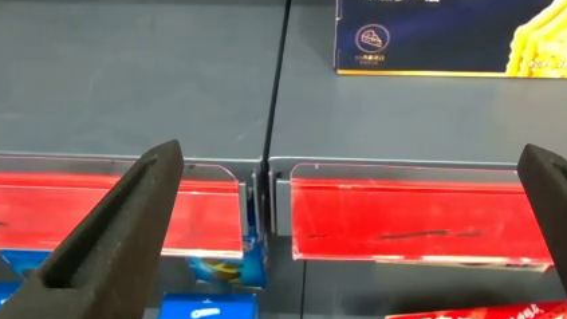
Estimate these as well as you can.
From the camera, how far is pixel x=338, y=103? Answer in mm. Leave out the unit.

230

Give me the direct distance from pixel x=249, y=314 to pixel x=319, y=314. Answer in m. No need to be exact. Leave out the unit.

0.15

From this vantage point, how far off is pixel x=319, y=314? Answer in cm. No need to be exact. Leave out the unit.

58

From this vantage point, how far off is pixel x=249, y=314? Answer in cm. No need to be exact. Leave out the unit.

46

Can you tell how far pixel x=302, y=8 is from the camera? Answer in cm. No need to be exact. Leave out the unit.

29

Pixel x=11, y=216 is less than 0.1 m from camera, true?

No.

